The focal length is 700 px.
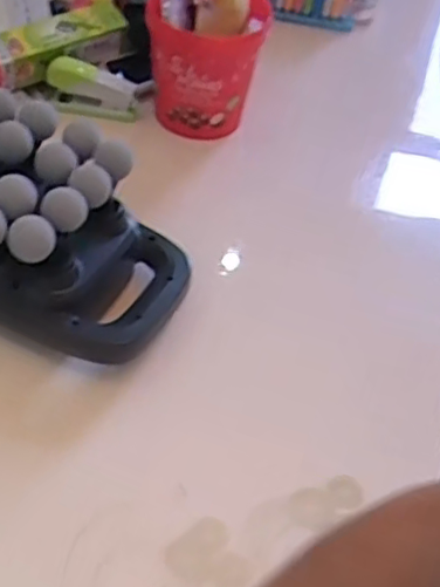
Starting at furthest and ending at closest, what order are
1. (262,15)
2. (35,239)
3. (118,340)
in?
(262,15)
(118,340)
(35,239)

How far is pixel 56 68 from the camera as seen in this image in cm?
83.8

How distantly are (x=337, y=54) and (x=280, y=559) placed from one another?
79.3 centimetres

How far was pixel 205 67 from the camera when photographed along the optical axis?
78.4 cm

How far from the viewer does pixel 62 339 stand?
583mm

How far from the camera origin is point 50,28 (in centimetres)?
84.4

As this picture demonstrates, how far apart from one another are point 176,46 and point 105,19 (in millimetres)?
148

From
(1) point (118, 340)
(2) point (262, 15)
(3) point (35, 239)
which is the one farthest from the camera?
(2) point (262, 15)

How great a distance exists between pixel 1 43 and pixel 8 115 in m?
0.216

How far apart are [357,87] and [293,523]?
85.7cm

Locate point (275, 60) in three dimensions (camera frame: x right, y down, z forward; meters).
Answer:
(0.072, -0.310, 1.009)

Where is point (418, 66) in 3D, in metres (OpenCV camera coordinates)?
(0.332, -0.377, 1.280)

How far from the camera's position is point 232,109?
82.6 centimetres

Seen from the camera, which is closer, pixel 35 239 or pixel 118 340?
pixel 35 239

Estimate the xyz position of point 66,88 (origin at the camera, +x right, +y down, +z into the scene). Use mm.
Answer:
(-183, -237, 850)

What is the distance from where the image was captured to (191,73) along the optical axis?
78.8 cm

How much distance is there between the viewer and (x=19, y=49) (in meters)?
0.817

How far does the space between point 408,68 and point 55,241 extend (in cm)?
90.9

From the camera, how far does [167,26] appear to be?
76.3 cm

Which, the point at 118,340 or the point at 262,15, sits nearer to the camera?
the point at 118,340
